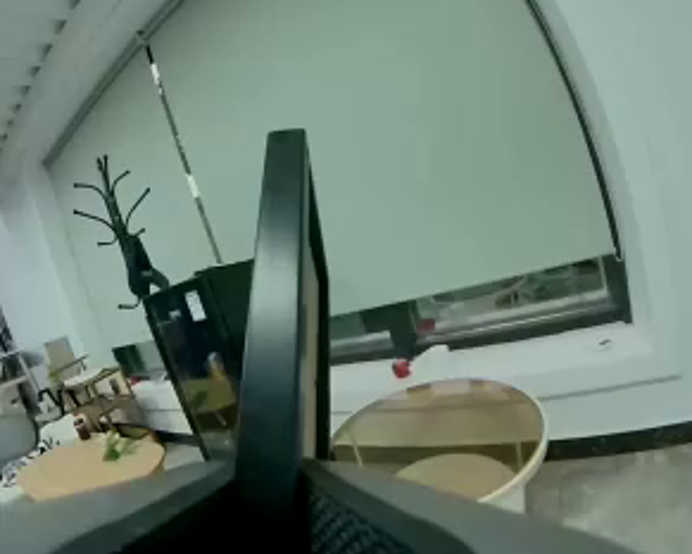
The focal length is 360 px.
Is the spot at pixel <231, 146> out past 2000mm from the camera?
No
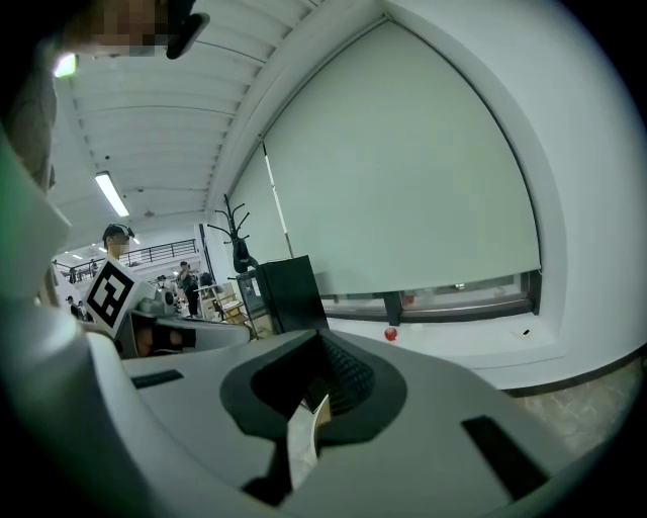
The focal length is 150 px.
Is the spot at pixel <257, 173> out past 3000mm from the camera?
No
